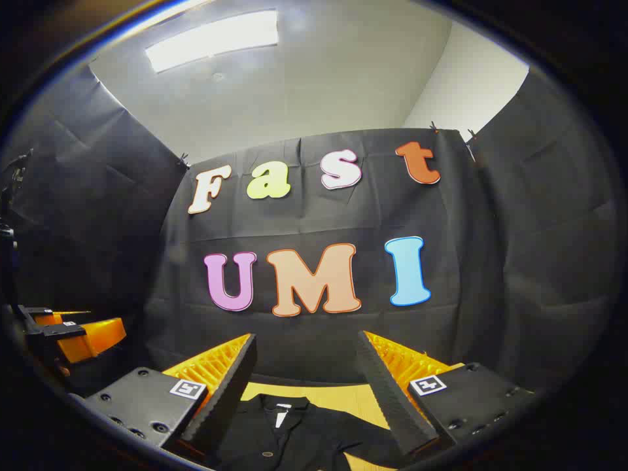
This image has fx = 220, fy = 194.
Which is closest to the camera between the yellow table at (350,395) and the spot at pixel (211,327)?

The yellow table at (350,395).

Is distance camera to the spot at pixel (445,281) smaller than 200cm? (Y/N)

Y.

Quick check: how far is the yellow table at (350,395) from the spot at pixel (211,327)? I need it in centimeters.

About 70.9cm.

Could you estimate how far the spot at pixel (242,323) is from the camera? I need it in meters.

About 0.830m.

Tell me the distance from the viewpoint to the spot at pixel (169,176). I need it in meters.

About 1.068m.

